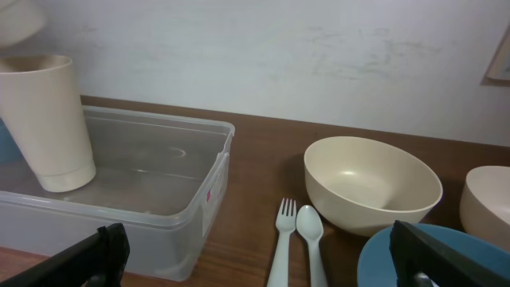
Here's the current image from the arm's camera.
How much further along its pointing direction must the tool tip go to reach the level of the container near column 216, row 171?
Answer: 162 millimetres
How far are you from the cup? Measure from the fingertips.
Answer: 332 millimetres
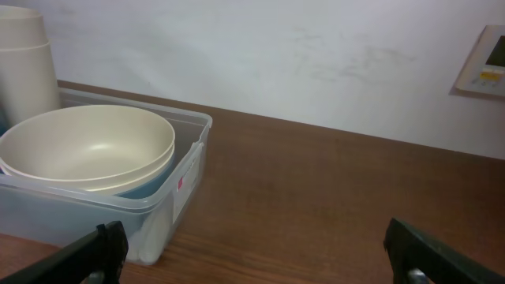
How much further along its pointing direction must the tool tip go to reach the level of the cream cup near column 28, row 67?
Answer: 230 millimetres
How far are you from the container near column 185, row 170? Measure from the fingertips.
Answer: 184 millimetres
